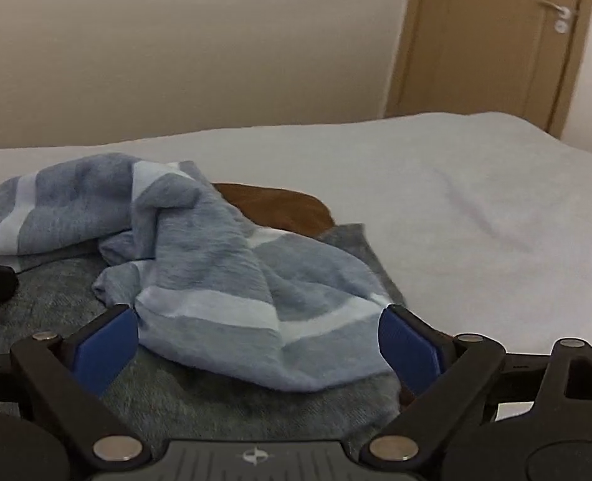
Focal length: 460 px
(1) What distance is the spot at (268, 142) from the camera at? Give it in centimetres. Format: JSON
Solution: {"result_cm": 51.5}
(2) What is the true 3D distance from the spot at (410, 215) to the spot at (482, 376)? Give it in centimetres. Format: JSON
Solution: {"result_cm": 35.9}
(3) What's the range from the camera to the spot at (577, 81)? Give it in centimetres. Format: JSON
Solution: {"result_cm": 148.5}
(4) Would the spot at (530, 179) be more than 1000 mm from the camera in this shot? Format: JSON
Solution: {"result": false}
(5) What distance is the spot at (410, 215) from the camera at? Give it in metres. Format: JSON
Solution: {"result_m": 0.425}
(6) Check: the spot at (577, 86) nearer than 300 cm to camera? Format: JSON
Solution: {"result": true}
